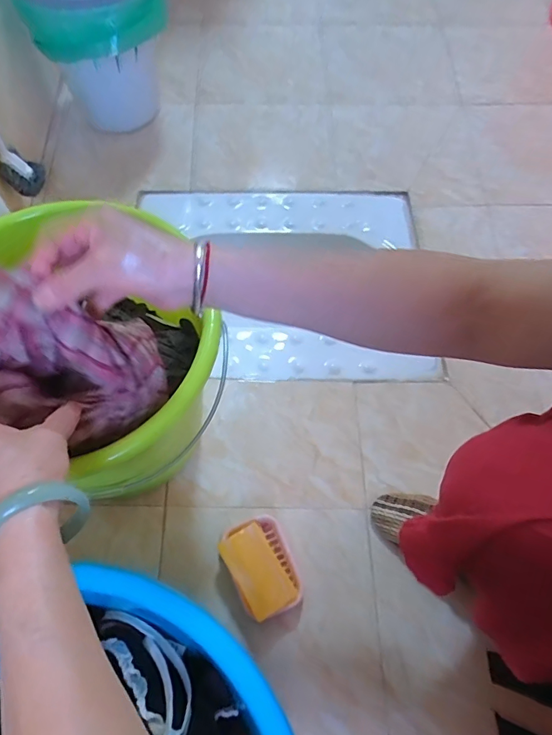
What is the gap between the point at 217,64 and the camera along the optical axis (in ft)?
3.54

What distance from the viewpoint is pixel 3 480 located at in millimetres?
248

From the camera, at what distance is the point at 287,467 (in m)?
0.68

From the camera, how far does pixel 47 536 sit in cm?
23.3

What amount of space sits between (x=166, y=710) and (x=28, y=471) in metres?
0.37

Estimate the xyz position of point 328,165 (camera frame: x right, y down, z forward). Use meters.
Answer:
(0.103, -0.413, 0.938)

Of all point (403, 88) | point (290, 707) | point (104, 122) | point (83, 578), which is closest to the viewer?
point (83, 578)

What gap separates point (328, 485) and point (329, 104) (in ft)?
2.86

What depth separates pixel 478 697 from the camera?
22.02 inches

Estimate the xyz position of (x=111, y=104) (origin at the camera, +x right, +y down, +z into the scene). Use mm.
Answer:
(-360, -567, 944)

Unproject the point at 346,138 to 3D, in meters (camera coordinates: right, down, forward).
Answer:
(0.144, -0.487, 0.977)

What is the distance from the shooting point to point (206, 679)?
1.626 ft

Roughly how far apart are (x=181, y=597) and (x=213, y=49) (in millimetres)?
1229

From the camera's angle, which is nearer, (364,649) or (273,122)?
(364,649)

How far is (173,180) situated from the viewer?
0.93 m

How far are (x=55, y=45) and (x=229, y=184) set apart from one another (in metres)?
0.38

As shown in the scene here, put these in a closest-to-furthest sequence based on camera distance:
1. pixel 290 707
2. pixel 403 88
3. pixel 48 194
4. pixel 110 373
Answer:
1. pixel 110 373
2. pixel 290 707
3. pixel 48 194
4. pixel 403 88

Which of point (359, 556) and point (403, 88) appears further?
point (403, 88)

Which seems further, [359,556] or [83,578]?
[359,556]

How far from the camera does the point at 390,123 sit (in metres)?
1.07

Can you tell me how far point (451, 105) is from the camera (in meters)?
1.07

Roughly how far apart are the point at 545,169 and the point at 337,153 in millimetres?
448

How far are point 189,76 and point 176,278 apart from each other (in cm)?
97.2
